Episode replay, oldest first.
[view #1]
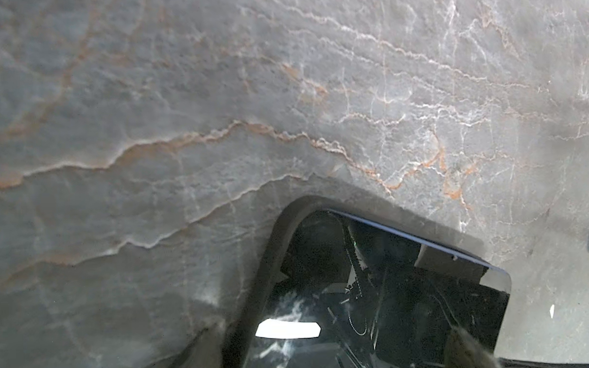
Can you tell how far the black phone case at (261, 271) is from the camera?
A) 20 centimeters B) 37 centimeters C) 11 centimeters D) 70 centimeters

C)

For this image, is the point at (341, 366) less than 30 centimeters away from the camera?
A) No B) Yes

B)

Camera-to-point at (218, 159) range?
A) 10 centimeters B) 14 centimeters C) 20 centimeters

A)

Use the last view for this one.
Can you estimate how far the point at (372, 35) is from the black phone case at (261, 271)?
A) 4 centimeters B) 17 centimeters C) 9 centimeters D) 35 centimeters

C)

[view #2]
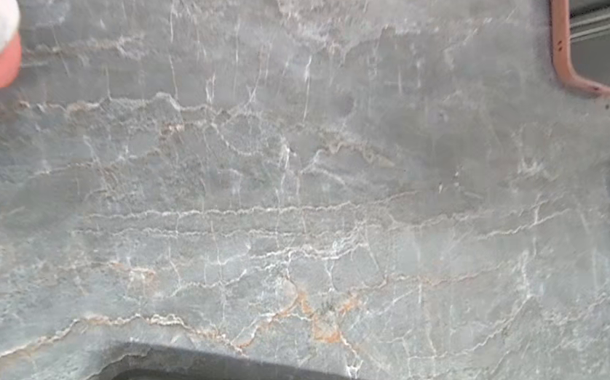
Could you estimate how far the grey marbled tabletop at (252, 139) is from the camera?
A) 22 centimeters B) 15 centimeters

A)

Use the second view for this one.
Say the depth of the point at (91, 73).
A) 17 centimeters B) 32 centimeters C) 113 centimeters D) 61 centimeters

A)

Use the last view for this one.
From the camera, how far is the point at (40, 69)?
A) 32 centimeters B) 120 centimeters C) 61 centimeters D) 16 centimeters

D)

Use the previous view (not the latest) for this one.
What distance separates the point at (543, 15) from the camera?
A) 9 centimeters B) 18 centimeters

B)

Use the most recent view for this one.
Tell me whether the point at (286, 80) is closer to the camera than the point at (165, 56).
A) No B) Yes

A)

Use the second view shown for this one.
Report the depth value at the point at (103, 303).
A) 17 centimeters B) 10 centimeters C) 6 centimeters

A)

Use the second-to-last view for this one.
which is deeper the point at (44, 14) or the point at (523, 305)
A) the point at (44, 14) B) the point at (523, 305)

B)

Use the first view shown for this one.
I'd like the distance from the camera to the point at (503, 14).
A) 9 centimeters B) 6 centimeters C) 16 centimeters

C)

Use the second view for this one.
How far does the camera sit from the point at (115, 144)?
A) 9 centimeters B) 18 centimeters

B)

